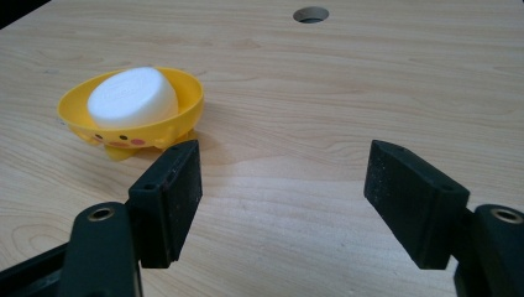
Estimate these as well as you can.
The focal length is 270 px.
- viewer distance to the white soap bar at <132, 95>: 203 mm
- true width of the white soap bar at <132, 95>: 63 mm
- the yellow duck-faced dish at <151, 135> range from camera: 197 mm
